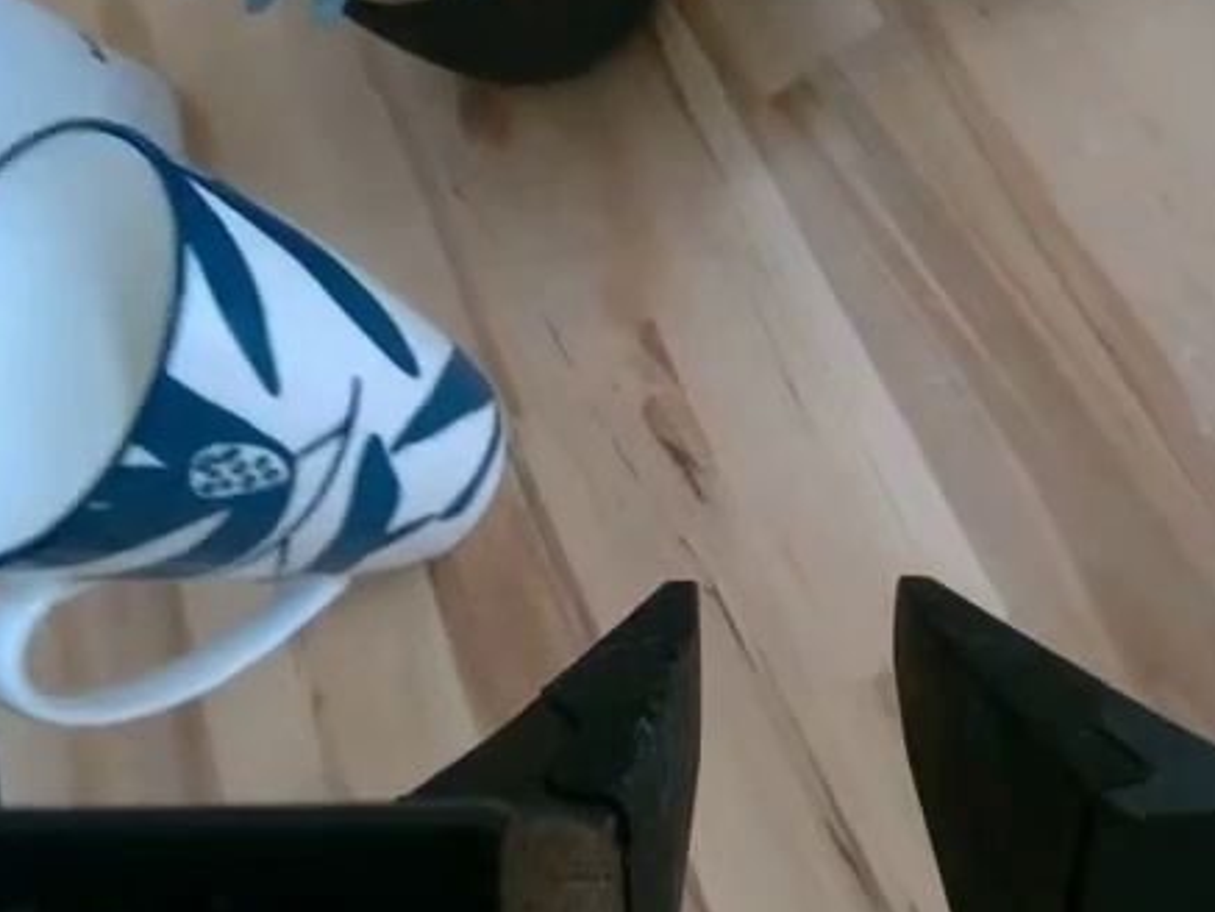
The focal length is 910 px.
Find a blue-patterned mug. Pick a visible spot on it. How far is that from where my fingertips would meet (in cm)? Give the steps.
Where the fingertips would meet: at (805, 617), depth ≈ 10.9 cm
Blue-patterned mug: at (179, 407), depth ≈ 14.8 cm
Ahead = object depth − fingertip depth = 14.8 − 10.9 = 3.9 cm
Right of the fingertips ≈ -9.9 cm
Down from the fingertips ≈ -2.8 cm
Straight-line distance = √(ahead² + right² + down²) = √(3.9² + (-9.9)² + (-2.8)²) = 11.0 cm
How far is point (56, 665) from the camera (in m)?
0.296
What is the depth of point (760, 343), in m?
0.223
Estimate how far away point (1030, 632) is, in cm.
18.6
